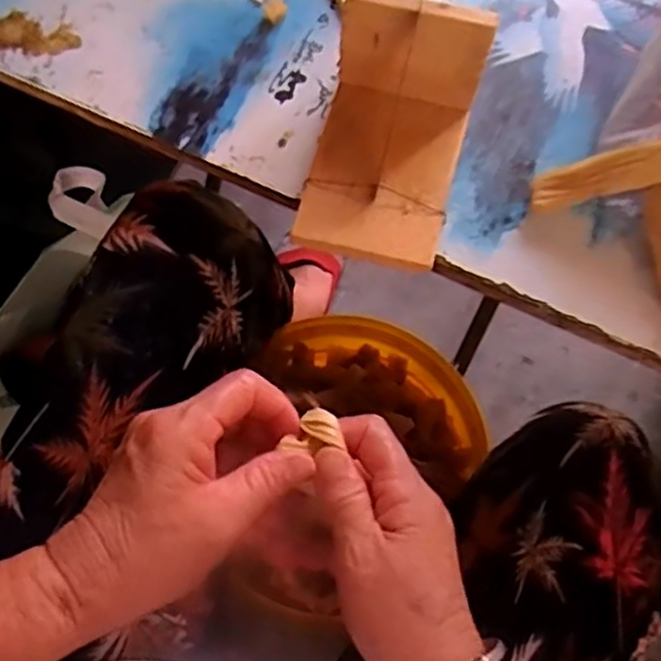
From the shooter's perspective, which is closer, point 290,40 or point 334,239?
point 334,239

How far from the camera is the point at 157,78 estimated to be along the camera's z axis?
1.324ft

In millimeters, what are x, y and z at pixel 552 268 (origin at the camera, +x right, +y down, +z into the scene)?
(115, -32, 375)

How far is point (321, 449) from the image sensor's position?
13.10 inches

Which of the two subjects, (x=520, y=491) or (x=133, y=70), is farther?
(x=520, y=491)

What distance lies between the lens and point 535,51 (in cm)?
42.0

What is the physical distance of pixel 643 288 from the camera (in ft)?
1.214

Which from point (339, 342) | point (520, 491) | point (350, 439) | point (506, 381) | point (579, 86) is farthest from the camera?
point (506, 381)

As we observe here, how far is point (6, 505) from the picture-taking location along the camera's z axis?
1.255ft

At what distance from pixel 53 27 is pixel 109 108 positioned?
0.066 meters

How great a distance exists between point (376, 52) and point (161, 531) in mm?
255

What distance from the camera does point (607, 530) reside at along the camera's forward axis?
453 millimetres

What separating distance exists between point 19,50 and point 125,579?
0.305 meters

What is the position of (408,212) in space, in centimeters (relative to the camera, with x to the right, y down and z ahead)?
(4.0, -6.0, 36.9)

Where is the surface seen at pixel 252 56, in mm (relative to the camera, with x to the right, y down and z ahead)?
(-45, -157, 412)

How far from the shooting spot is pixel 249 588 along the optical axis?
1.692 feet

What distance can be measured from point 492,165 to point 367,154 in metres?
0.071

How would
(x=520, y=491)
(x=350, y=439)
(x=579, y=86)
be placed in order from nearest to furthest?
(x=350, y=439), (x=579, y=86), (x=520, y=491)

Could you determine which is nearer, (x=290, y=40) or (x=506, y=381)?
(x=290, y=40)

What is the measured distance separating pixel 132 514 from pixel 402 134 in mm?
236

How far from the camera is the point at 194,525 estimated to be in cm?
28.9

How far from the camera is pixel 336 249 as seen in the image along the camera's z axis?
362 mm

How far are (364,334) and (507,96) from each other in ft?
0.900
